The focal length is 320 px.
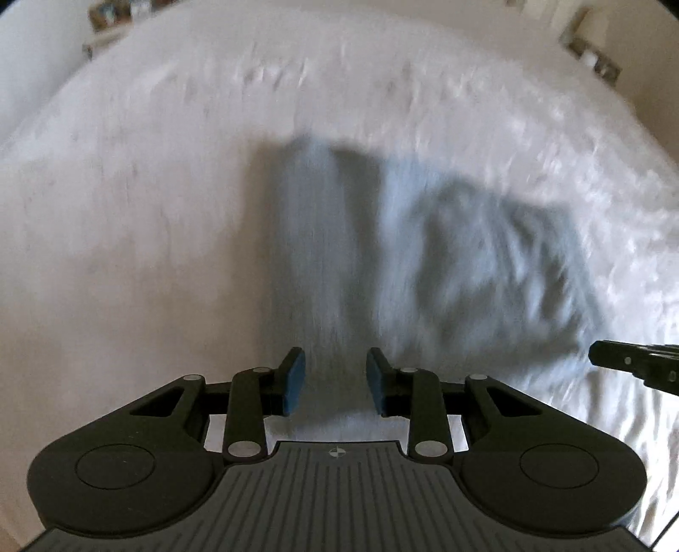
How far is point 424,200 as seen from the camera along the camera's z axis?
253 mm

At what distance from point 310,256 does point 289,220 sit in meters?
0.04

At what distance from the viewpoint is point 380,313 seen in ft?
0.70

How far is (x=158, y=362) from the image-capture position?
0.658ft

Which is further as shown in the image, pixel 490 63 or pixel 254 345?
pixel 490 63

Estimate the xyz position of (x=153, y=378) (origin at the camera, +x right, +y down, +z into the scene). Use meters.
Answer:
(-0.130, 0.066, 0.195)

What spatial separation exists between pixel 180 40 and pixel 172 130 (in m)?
0.41

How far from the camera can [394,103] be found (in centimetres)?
37.1

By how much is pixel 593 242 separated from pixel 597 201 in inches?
4.01

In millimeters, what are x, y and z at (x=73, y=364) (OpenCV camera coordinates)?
(-211, 62, 185)

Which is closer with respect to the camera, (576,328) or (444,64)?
(576,328)

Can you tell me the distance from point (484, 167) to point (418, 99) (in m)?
0.15

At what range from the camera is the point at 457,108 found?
0.39 m

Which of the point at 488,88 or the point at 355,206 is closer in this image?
the point at 355,206

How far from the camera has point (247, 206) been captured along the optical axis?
26.6 cm

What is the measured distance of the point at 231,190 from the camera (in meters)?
0.27

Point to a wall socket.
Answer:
(590, 59)

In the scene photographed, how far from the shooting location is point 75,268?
221mm
